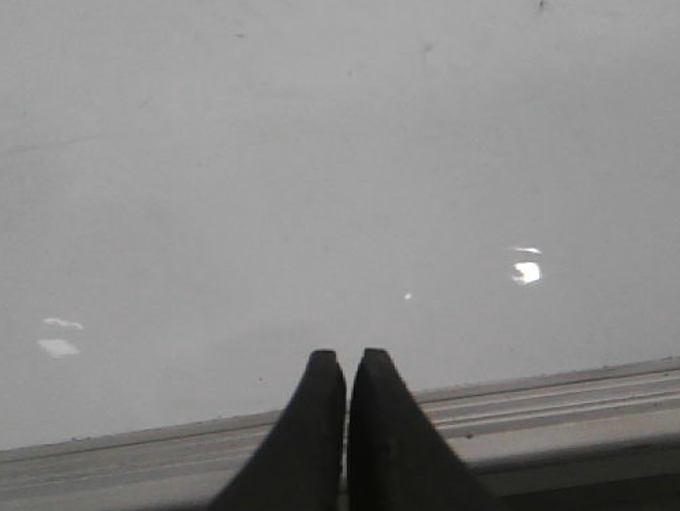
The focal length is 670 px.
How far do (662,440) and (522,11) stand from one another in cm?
11.1

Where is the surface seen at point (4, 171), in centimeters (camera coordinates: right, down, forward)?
(-8.7, -2.2, 17.5)

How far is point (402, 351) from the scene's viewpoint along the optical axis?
0.17 metres

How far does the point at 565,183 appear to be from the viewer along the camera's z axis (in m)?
0.17

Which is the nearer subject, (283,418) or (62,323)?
(283,418)

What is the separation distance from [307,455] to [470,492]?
1.9 centimetres

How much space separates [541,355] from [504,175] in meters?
0.05

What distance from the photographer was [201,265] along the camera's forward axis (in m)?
0.17

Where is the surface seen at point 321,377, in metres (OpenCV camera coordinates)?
(-0.003, 0.018, 0.101)

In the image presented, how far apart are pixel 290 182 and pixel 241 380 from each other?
5.2cm

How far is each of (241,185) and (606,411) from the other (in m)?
0.11

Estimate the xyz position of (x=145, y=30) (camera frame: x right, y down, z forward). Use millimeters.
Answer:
(-51, -59, 173)

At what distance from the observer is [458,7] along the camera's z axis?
0.558ft

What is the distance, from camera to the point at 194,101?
0.17 metres

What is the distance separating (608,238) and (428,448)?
10.6cm

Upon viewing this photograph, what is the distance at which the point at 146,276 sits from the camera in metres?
0.17

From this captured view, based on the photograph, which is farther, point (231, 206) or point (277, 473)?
point (231, 206)

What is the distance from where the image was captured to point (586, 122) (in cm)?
16.9

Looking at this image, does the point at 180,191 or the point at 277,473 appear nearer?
the point at 277,473

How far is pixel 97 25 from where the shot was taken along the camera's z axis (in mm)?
174

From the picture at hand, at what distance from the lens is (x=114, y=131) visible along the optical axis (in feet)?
0.57
